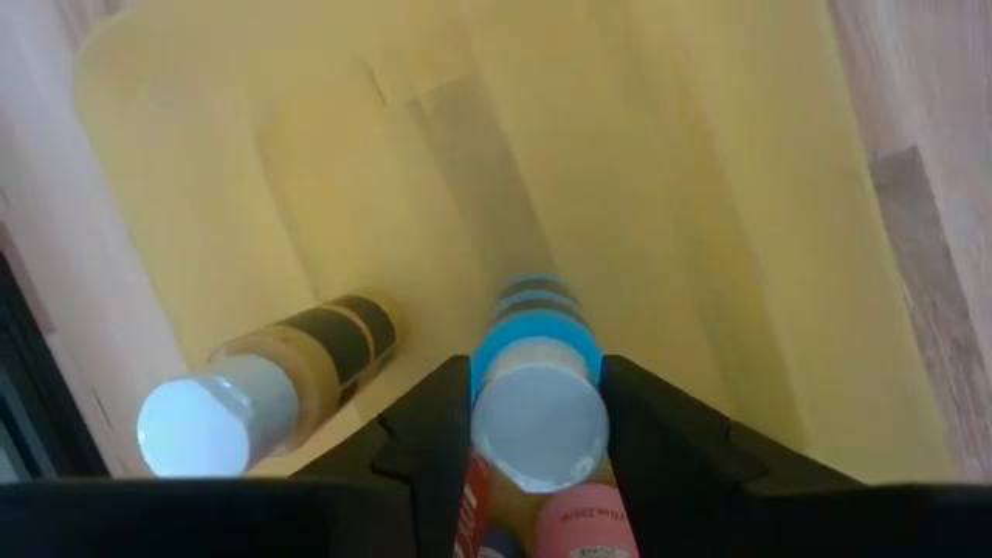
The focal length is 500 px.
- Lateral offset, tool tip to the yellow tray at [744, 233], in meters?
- 0.079 meters to the right
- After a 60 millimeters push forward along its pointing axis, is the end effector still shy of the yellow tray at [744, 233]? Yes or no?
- yes
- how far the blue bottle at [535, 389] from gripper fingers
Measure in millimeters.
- around 16 millimeters
